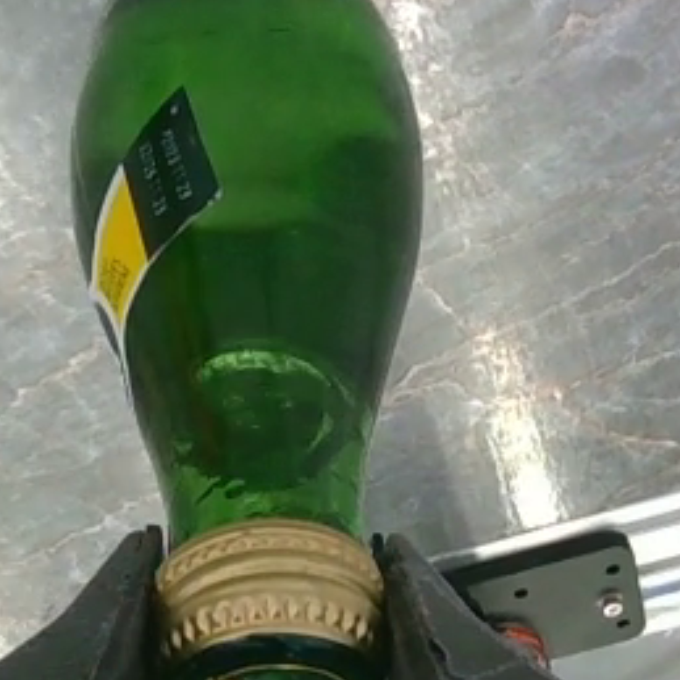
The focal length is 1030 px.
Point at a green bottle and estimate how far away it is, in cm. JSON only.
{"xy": [248, 135], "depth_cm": 15.7}
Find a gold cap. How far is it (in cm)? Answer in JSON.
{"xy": [248, 578], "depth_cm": 12.3}
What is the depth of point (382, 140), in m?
0.169
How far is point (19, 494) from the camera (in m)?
0.402
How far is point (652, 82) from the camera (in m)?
0.302
